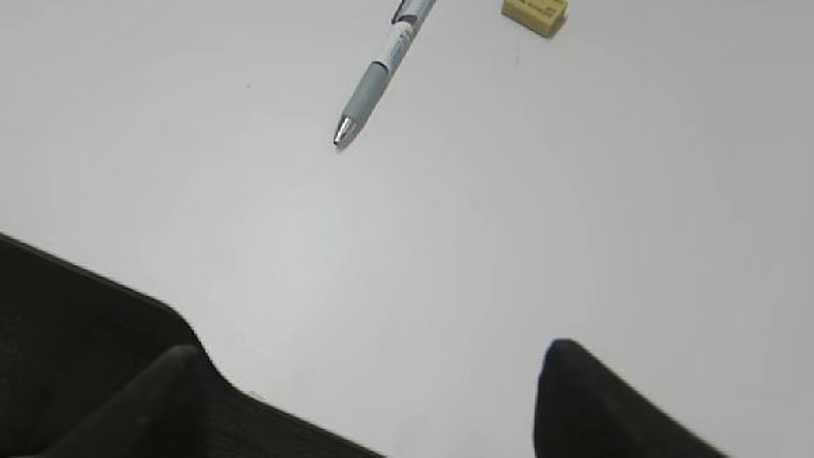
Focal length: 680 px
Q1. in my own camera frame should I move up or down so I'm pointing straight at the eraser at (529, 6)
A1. To aim directly at the eraser at (529, 6), the end effector must shift, in its own camera frame, up.

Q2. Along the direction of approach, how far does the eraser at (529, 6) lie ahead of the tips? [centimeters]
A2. For the fingertips to be even with the eraser at (529, 6), the arm must advance 31.8 cm.

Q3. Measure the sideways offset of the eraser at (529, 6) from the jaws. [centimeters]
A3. The side offset from the fingertips to the eraser at (529, 6) works out to 9.5 cm right.

